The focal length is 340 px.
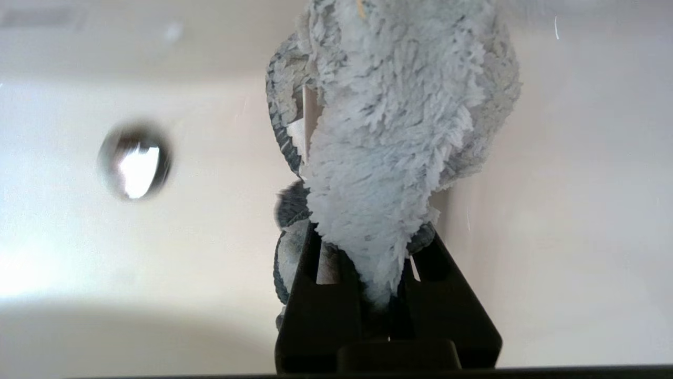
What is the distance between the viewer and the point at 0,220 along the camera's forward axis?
35.7 cm

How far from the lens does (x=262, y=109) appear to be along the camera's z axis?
275mm

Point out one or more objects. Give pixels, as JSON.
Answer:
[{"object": "drain plug", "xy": [135, 162]}]

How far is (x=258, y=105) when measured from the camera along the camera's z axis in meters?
0.274

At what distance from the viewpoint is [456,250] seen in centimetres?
22.0

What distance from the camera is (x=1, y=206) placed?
0.356 meters
